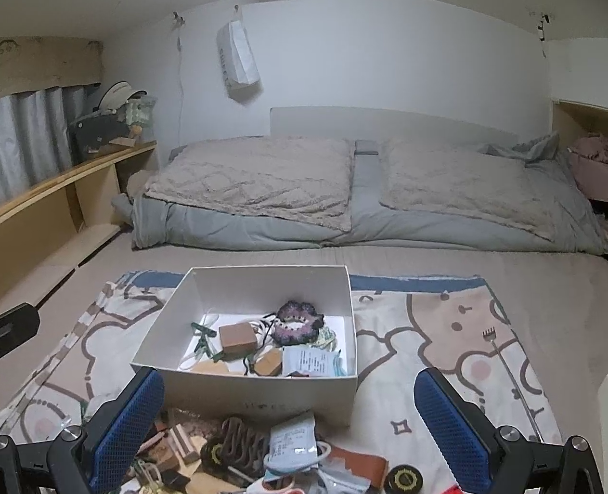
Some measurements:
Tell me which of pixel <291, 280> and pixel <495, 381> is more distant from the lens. Pixel <291, 280>.
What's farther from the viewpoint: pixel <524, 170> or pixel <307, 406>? Pixel <524, 170>.
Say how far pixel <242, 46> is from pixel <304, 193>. About 26.9 inches.
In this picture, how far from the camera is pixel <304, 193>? About 36.5 inches.
